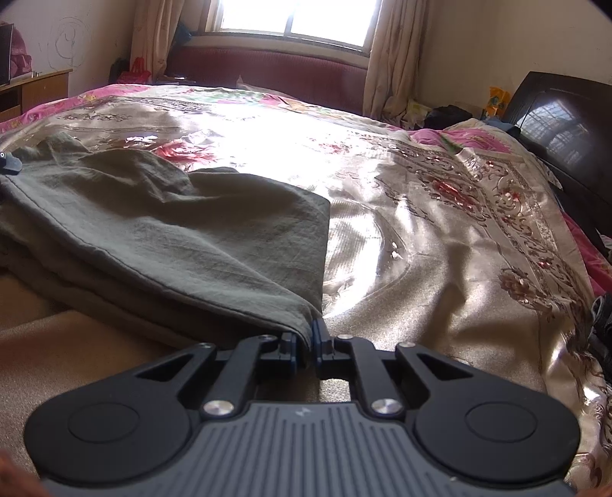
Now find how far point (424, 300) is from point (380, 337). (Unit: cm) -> 6.3 cm
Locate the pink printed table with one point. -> I can't spot any pink printed table.
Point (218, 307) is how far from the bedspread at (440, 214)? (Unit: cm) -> 40.5 cm
